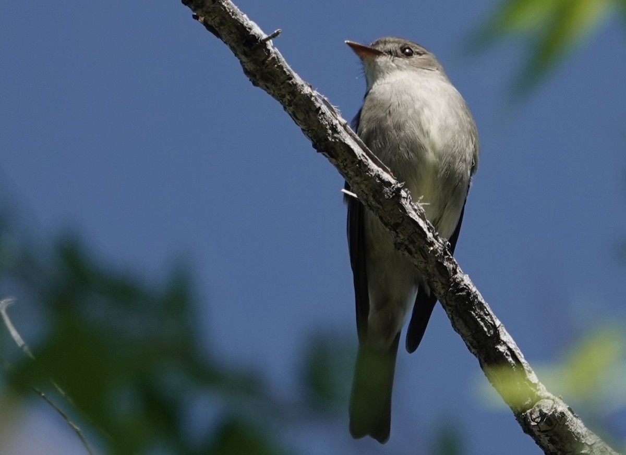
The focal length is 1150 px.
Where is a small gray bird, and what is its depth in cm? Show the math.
Pixel: (433, 181)
Edges: (373, 438), (420, 47)
Apparent size = √((420 - 373)² + (438 - 47)²) = 394 px
Physical size ≈ 13.0 cm
Depth = focal length × physical size / apparent size = 1150 × 13.0 / 394 = 37.9 cm
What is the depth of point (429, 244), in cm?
29.9
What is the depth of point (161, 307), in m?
0.171
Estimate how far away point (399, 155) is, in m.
0.367
